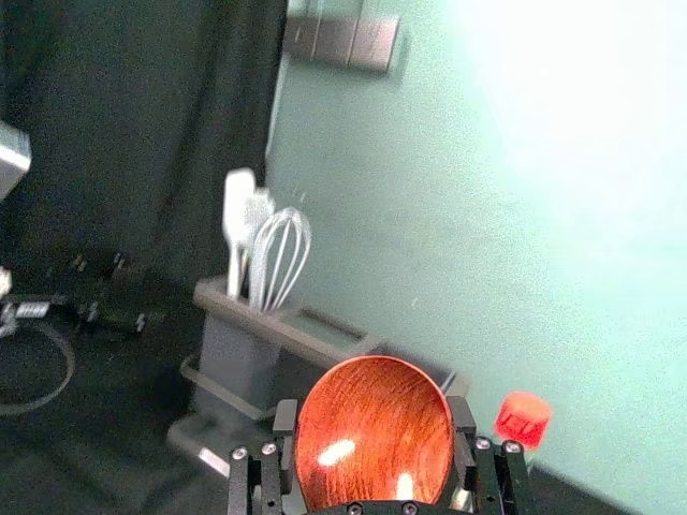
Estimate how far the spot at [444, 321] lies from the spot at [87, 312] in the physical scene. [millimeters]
The distance is about 633 millimeters.
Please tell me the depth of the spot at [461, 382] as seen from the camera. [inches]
It's about 12.1 inches away.
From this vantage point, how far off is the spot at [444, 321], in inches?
Depth: 32.9 inches.
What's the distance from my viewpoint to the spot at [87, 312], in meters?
Estimated at 0.383 meters.
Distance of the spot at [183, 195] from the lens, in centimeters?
Close to 92.1 centimeters.
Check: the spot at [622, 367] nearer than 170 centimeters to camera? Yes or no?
Yes
